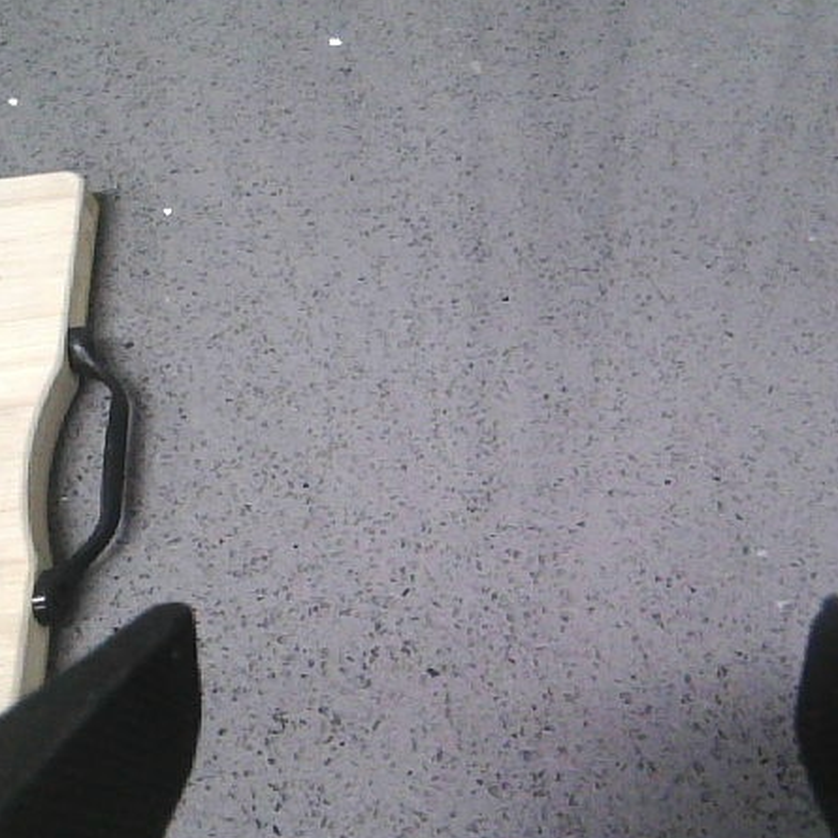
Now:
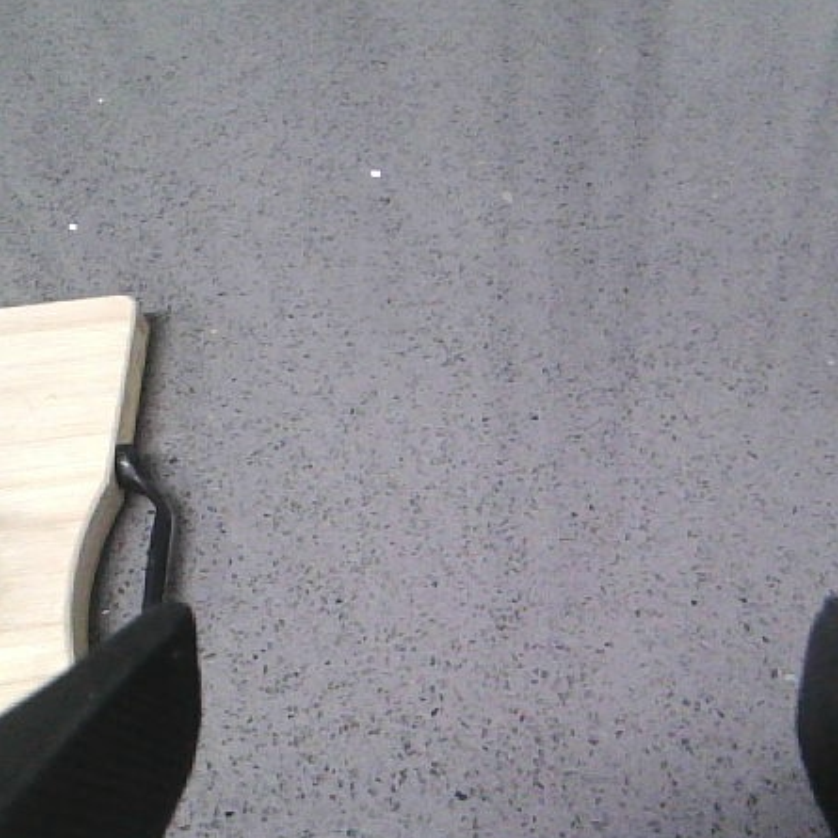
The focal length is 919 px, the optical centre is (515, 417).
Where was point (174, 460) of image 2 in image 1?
[129, 344]
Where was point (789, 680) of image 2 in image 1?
[762, 556]
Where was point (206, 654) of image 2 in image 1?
[170, 539]
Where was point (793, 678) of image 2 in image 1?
[765, 556]
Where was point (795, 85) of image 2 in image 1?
out of view
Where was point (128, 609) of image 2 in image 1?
[88, 495]
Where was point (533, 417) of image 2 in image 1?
[504, 298]
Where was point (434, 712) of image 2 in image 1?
[404, 593]
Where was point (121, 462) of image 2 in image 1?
[74, 346]
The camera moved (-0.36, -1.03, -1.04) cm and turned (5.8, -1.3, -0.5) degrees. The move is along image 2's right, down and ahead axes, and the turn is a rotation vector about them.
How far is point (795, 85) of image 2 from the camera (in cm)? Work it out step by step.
Match in image 1: out of view, so can't triangulate
Estimated depth ≈ 52.5 cm
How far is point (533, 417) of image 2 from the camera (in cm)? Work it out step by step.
Match in image 1: (504, 298)
Lens distortion: small
Without the rotation = (504, 298) rotated by (-5.8, 1.3, 0.5) degrees = (526, 392)
Parallax in y = 392 - 417 = -25 px
Pixels from centre = 392 - 417 = -25 px
Depth = (focal length × move down - pixels from centre × move ahead) / parallax = (919 × (-1.03) - (-25) × (-1.04)) / (-25) = (-946.57 - 26) / (-25) = -972.57 / (-25) = 38.9 cm
